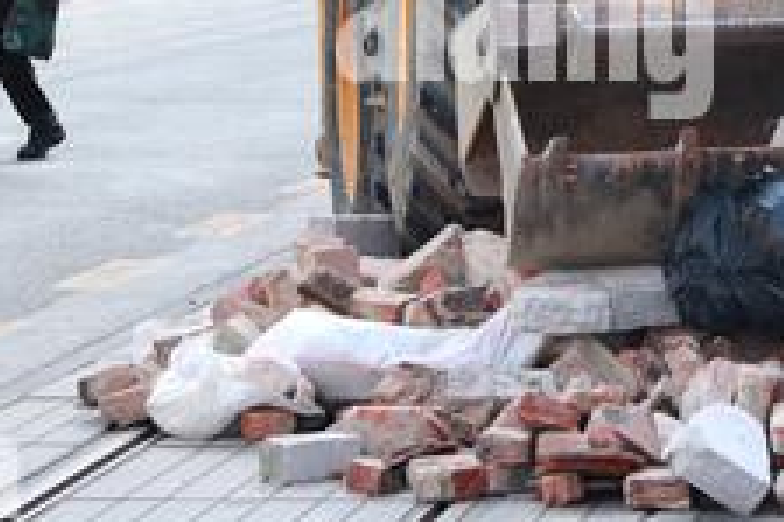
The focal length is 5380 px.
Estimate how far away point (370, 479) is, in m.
12.193
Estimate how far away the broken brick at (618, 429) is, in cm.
1208.3
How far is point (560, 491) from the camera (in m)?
11.930
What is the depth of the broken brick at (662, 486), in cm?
1182.0
